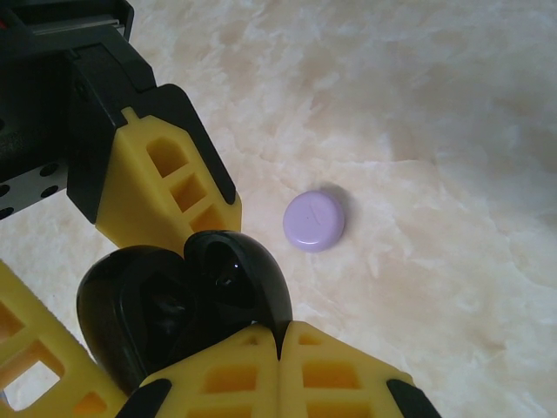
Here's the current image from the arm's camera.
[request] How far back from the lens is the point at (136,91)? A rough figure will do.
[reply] 9 cm
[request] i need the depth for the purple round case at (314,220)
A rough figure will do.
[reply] 26 cm
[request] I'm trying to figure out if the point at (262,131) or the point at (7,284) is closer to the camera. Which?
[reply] the point at (7,284)
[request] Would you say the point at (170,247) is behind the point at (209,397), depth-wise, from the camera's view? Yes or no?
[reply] yes
